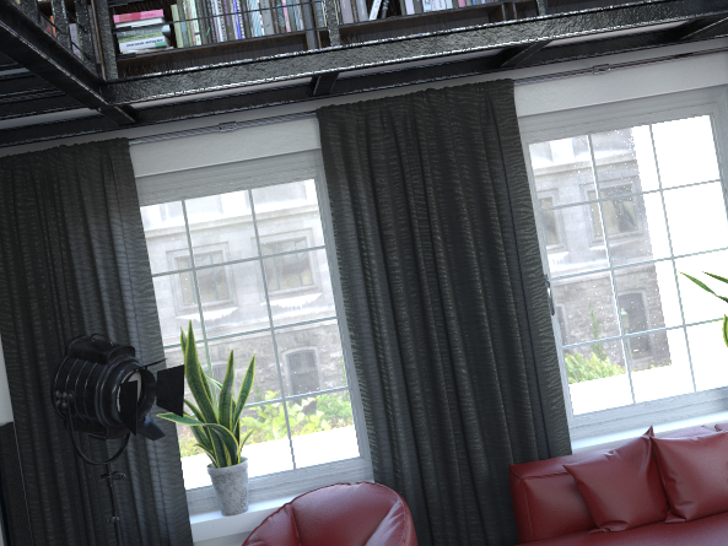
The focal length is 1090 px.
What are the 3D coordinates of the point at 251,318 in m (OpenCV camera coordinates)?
(-0.54, 0.21, 5.23)

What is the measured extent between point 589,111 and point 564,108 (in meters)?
0.20

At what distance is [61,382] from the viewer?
4274mm

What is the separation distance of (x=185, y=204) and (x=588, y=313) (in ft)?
6.67

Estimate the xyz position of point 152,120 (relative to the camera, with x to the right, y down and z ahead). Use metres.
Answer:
(-0.96, -0.69, 4.93)

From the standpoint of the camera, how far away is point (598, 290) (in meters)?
5.38

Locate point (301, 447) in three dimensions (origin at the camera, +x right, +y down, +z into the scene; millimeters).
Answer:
(-297, 825, 5283)

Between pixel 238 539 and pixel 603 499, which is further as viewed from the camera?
pixel 238 539

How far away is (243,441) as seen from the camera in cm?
510

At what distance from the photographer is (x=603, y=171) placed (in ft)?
17.6

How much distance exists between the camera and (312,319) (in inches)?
207

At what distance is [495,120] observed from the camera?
5050 millimetres

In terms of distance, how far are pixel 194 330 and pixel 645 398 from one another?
2230mm

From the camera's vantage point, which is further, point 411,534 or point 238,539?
point 238,539

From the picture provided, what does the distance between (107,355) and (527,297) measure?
1.94 meters

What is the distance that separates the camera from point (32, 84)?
11.6 ft

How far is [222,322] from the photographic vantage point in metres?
5.22

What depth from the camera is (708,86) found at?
17.4 feet

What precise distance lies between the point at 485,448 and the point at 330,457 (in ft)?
2.44

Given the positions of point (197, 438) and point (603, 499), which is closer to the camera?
point (603, 499)

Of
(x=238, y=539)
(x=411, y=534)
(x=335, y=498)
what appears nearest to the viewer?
(x=411, y=534)

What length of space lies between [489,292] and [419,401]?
1.96 ft

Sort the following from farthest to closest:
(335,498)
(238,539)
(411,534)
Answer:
(238,539)
(335,498)
(411,534)
